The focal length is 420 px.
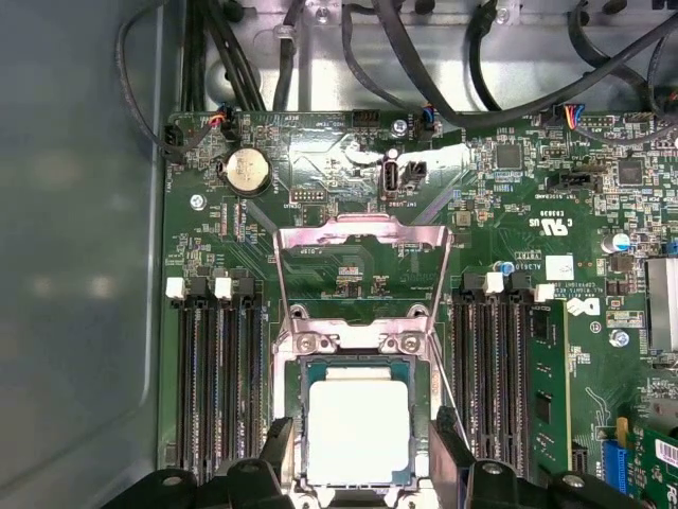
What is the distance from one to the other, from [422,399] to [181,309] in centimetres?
11.4

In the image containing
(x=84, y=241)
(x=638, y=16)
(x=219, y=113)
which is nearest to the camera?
(x=84, y=241)

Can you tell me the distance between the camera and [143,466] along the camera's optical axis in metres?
0.181

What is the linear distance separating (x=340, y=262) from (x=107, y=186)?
10.0cm

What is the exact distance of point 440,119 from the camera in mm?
201

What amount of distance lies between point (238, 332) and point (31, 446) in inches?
3.45

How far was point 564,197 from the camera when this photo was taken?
19.7 centimetres

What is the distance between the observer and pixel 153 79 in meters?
0.190

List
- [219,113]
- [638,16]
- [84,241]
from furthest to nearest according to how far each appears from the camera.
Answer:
[638,16], [219,113], [84,241]

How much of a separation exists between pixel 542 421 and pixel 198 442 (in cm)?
15.0

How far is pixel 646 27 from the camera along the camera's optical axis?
219mm

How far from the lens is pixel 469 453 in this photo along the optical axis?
0.116m

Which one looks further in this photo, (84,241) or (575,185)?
(575,185)

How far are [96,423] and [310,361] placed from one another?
85 mm

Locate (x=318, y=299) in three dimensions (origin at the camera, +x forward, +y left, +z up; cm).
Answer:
(19.4, 0.9, -1.8)

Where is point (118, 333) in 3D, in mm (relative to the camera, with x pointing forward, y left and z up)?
(161, 85, -28)

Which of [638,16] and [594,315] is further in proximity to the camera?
[638,16]

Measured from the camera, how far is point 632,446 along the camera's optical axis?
0.573 ft

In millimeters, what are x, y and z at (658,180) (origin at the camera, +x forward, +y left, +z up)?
(198, -153, 38)

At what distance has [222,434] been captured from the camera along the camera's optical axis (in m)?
0.188

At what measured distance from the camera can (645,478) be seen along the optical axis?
6.58 inches

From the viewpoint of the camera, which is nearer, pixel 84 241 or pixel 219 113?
pixel 84 241

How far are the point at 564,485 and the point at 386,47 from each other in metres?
0.205
